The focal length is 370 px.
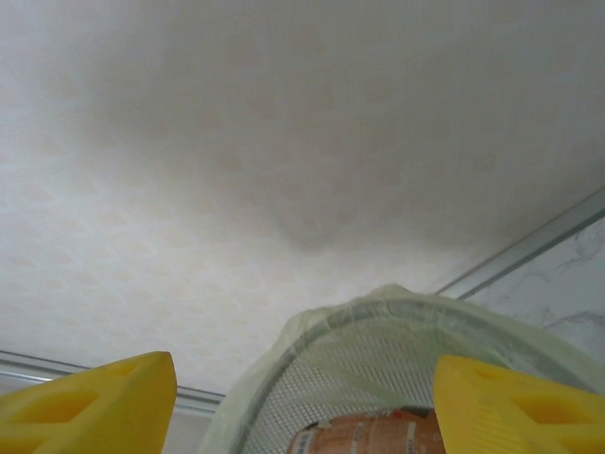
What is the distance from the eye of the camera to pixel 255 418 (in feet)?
0.782

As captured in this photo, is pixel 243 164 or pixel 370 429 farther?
pixel 243 164

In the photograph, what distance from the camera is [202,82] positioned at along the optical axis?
28.6cm

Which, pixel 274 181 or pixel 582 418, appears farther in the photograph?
pixel 274 181

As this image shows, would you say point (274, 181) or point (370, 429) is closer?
point (370, 429)

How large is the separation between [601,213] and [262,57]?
0.369 metres

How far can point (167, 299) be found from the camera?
501mm

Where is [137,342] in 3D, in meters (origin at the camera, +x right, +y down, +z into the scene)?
(-0.265, 0.181, 0.594)

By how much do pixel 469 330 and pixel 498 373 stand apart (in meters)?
0.053

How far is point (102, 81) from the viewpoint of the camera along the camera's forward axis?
0.280m

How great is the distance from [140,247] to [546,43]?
1.398 ft

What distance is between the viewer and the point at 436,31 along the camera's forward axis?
0.269 metres

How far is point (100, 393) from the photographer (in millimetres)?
70

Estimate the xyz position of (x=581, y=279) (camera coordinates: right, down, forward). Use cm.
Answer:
(27.3, 4.8, 35.9)

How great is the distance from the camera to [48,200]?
36.1 centimetres

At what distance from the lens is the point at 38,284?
0.464 meters

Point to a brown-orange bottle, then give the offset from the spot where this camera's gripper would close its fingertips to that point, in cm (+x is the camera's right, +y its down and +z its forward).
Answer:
(371,435), offset (3.5, 7.1, 10.0)

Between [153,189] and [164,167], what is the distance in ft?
0.101
